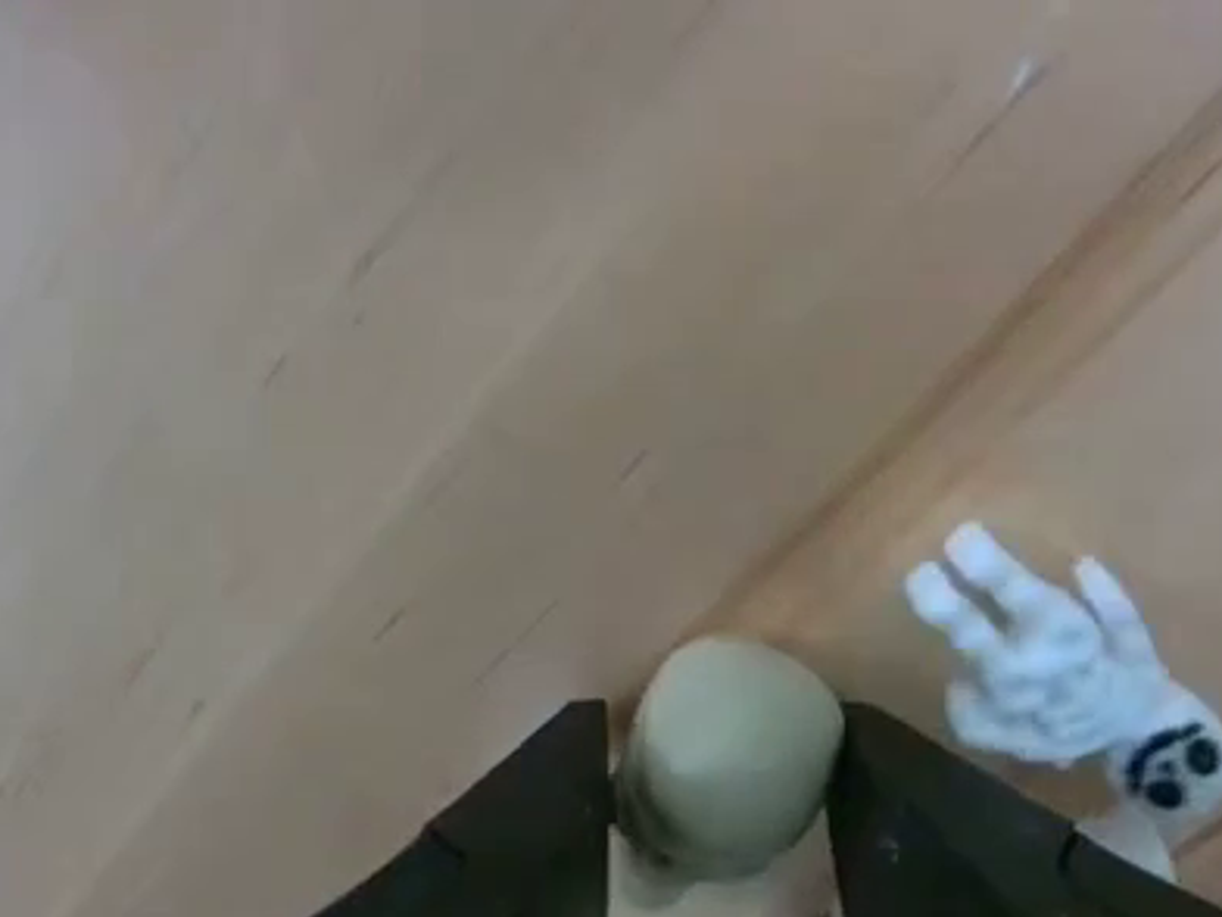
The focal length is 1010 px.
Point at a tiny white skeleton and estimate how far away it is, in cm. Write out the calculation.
Location: (1067, 690)
Edge pixels: (948, 539), (1151, 812)
Apparent size = sqrt((1151 - 948)^2 + (812 - 539)^2) = 340 px
Real size: about 3.2 cm
Depth = focal length * real size / apparent size = 1010 * 3.2 / 340 = 9.5 cm
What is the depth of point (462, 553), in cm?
10.5
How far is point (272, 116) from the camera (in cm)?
9.2
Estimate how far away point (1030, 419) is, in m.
0.094
